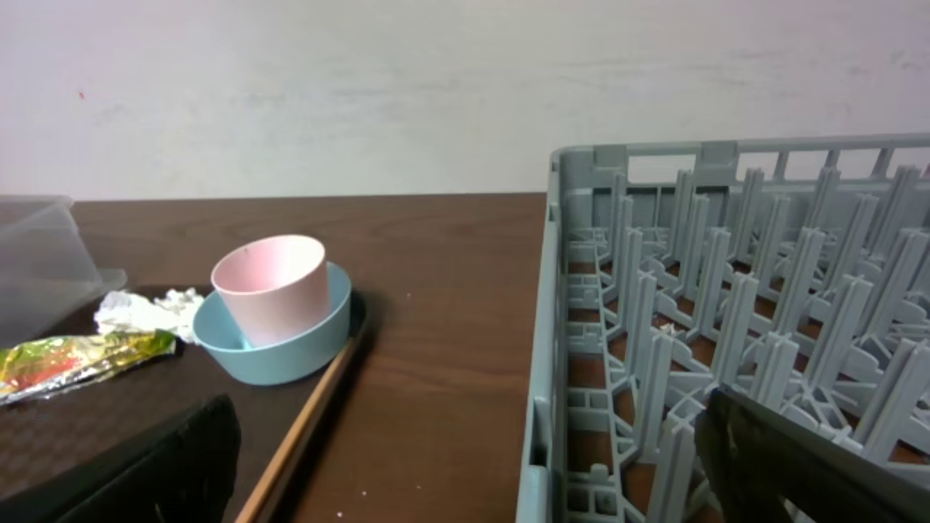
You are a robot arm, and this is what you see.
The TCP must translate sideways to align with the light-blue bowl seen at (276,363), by 12.7cm to the left.
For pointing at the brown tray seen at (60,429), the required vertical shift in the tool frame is down.
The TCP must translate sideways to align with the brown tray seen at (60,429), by 28.3cm to the left.
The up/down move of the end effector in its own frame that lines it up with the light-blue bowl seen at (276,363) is 12.7cm down.
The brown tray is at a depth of 32.8cm.
